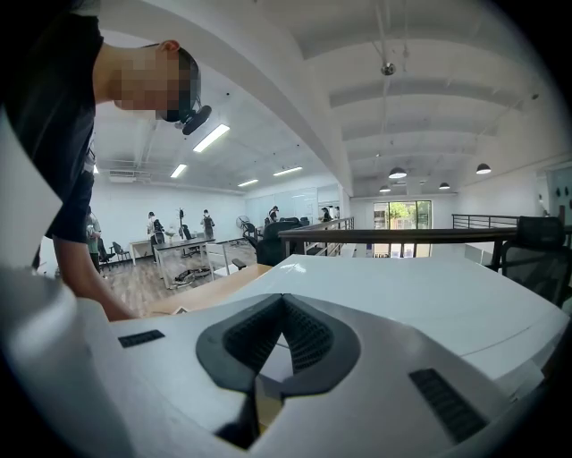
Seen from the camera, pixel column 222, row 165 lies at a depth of 5.3 metres.
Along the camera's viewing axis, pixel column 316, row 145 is 1.8 metres out.
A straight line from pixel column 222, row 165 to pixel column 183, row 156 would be 1.7 metres long.
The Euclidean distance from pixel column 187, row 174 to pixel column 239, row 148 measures 2.7 metres.
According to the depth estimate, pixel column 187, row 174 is 4.9 metres from the camera.
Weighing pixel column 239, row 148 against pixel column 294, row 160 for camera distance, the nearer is pixel column 239, row 148.
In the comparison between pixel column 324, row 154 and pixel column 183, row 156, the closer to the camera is pixel column 324, row 154.
